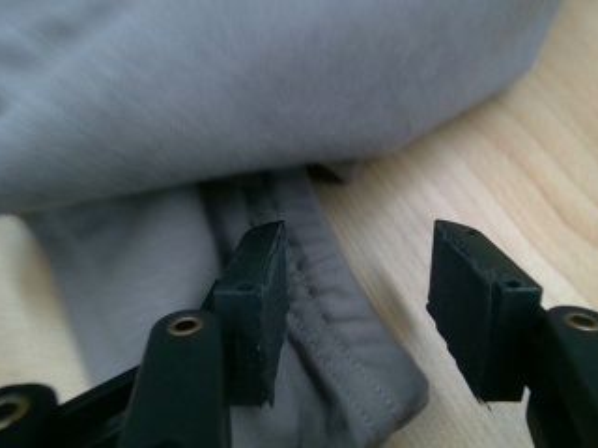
Find the distance between the surface at (x=320, y=396) and the surface at (x=505, y=312). Roughly is fine. Answer: Roughly 2in
How far back from the lens is the surface at (x=320, y=396)? Roughly is fine. Answer: Roughly 4in
Determine the distance from the surface at (x=415, y=406) to the surface at (x=434, y=387). Roughly is fine. Answer: Roughly 1in
From the surface at (x=333, y=221), how far is the surface at (x=503, y=146)? Roughly is fine. Answer: Roughly 3in
From where the camera is, is the surface at (x=552, y=155) the more distant one compared to the surface at (x=415, y=406)? Answer: Yes
Guess how far the surface at (x=434, y=387) is from the lens. Roughly is fine. Answer: Roughly 4in
Tell me the distance from the camera to the surface at (x=503, y=146). Roughly is fine. Answer: Roughly 6in
